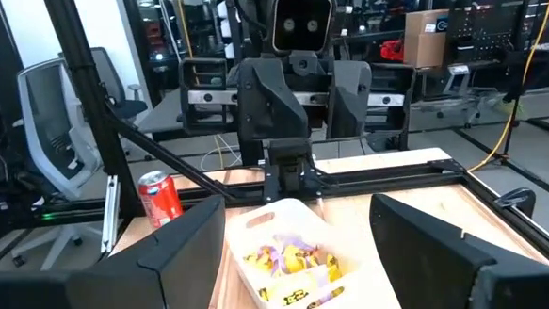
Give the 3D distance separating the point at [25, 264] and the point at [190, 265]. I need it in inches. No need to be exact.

Around 92in.

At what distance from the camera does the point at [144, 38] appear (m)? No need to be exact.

The camera is 3.40m from the point at [144, 38].

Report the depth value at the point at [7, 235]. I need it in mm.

Around 2061mm.

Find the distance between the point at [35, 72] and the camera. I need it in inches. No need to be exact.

I'd say 56in.

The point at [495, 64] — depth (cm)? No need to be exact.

212cm.

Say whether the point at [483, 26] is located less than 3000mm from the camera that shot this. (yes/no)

yes

